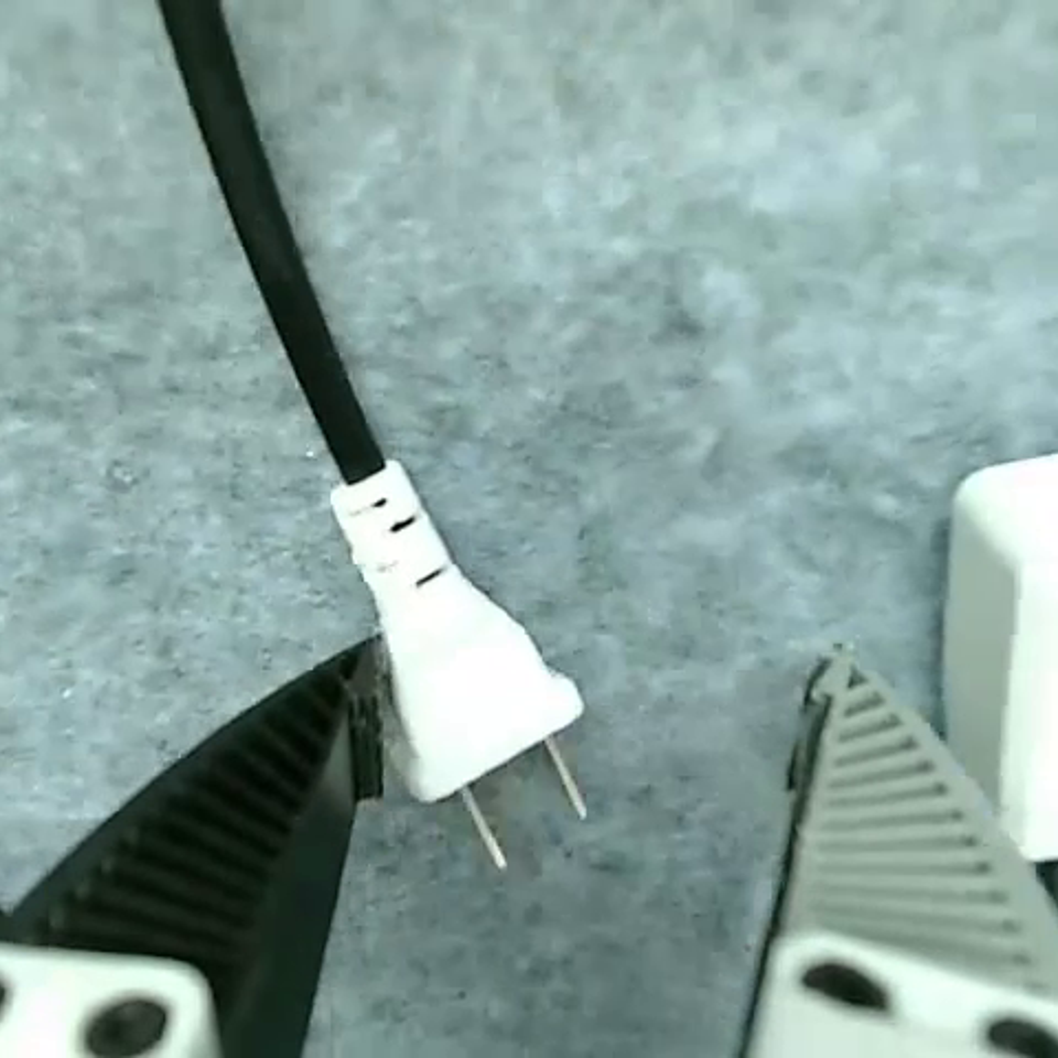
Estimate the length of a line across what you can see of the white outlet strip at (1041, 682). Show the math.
Physical size ≈ 5.0 cm
Endpoints: (1041, 457), (1041, 860)
Apparent size = 860 - 457 = 403 px
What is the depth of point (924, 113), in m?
0.103
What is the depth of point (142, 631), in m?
0.130
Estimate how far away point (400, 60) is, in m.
0.102
